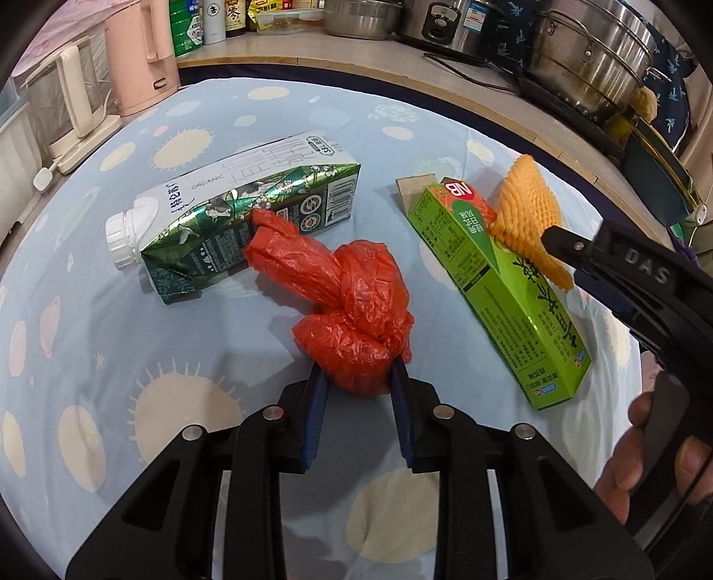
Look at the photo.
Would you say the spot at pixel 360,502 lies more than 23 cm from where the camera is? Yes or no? No
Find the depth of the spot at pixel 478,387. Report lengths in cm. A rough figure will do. 13 cm
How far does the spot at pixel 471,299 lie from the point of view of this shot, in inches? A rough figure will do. 6 in
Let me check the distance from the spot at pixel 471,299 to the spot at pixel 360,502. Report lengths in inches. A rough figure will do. 5 in
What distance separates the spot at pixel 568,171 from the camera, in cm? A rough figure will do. 27 cm
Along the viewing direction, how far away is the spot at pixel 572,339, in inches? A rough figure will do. 5 in
